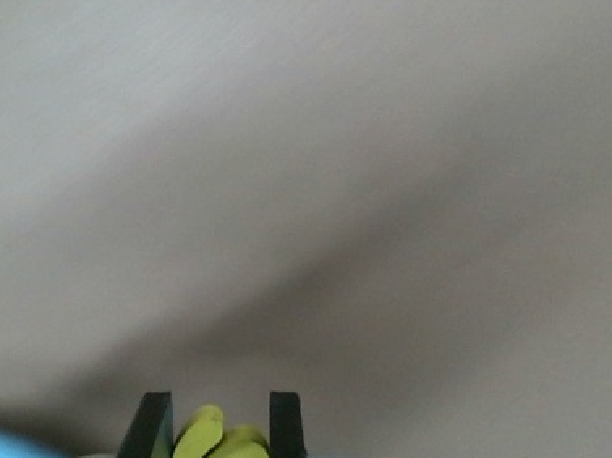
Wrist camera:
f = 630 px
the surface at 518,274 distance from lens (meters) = 0.249
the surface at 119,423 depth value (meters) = 0.233
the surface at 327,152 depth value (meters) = 0.229
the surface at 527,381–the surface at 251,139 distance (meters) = 0.145
